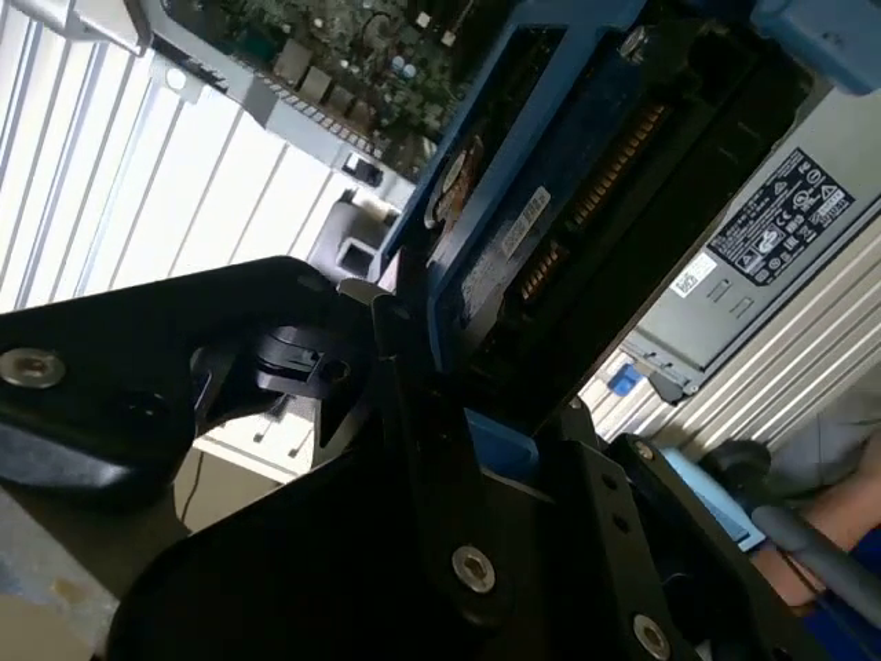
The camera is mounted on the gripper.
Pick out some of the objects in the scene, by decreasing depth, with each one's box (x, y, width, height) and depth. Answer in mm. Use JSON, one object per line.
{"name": "green circuit board", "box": [223, 0, 246, 140], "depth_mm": 383}
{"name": "grey metal power supply", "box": [624, 91, 257, 312], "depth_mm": 291}

